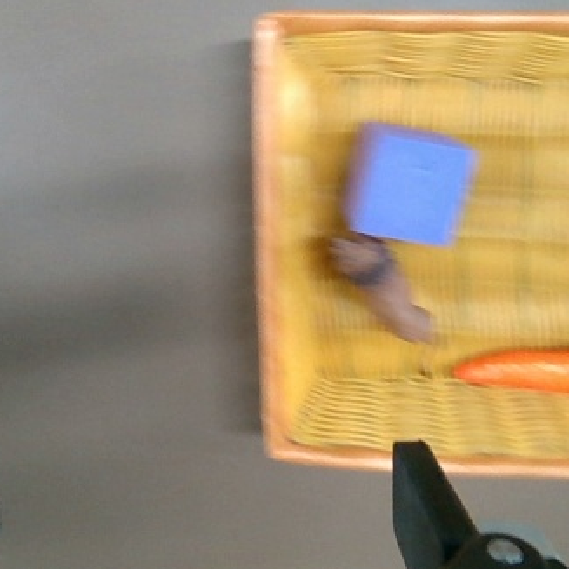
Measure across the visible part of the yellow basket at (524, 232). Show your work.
True size ≈ 28.4 cm
Edge pixels: (524, 16), (524, 474)
Size in the image = 474 − 16 = 458 px
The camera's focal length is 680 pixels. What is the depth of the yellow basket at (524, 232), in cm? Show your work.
Distance = focal length × true size / size in the image = 680 × 28.4 / 458 = 42.2 cm
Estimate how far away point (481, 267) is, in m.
0.468
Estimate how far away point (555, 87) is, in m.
0.446
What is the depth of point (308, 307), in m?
0.460
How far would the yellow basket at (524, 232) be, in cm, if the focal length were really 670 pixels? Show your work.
Distance = focal length × true size / size in the image = 670 × 28.4 / 458 = 41.5 cm
